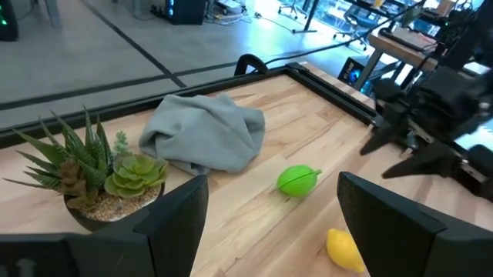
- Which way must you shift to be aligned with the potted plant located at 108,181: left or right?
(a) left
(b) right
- (a) left
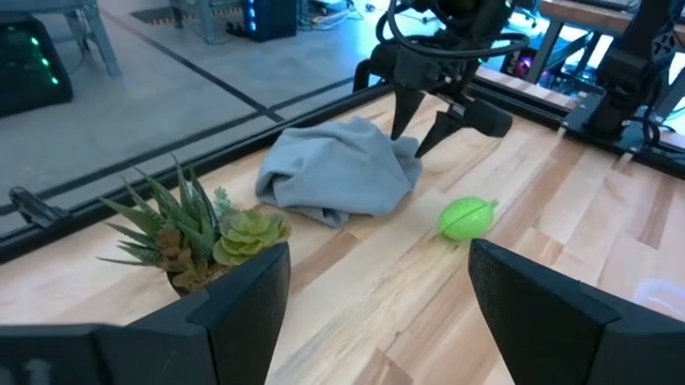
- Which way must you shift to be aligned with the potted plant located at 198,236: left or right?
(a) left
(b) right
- (a) left
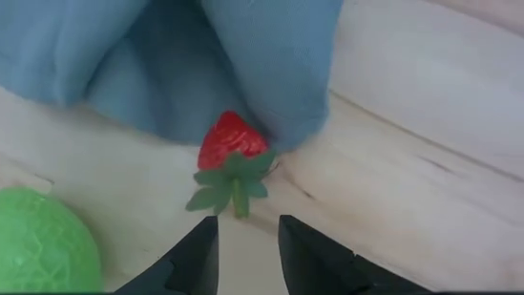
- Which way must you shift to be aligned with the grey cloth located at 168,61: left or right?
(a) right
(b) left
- (b) left
